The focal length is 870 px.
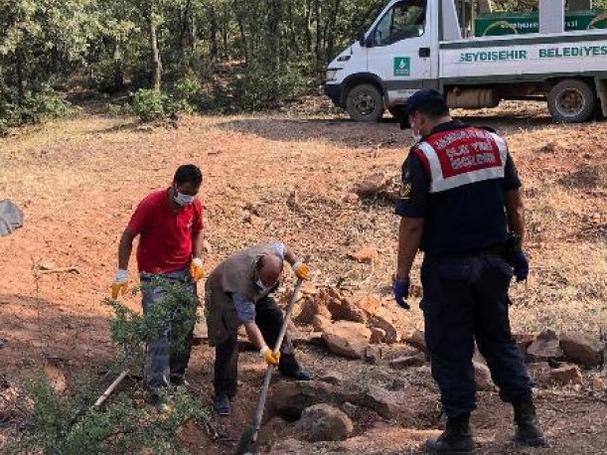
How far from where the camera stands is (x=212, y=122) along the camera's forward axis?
1541cm

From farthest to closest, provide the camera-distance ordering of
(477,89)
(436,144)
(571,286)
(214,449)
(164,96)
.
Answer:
(164,96) > (477,89) > (571,286) > (214,449) > (436,144)

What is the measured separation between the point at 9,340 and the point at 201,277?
1.92 meters

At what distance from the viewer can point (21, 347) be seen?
6.25 m

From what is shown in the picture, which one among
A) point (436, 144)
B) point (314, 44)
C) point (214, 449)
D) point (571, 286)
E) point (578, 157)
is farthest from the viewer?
point (314, 44)

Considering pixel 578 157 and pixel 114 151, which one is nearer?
pixel 578 157

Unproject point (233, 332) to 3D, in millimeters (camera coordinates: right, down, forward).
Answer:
(-429, 646, 5378)

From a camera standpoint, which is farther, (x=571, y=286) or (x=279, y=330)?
(x=571, y=286)

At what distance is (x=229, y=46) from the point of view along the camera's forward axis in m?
26.6

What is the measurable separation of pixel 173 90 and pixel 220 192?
7422 mm

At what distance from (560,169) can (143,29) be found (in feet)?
44.3

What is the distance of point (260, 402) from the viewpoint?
5.00m

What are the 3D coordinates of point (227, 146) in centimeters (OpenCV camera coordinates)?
(-112, -120, 1293)

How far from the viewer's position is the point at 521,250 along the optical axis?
4.27 metres

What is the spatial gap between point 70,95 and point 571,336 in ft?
63.1

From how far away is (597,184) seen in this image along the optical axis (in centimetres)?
966

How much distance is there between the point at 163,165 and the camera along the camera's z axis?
39.8 ft

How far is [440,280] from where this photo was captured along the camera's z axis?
13.4 feet

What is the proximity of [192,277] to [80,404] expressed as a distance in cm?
183

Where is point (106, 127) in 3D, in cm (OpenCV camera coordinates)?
(-373, -189, 1650)

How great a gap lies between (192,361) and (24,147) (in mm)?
9748

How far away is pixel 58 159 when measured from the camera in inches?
528

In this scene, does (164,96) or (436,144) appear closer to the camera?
(436,144)
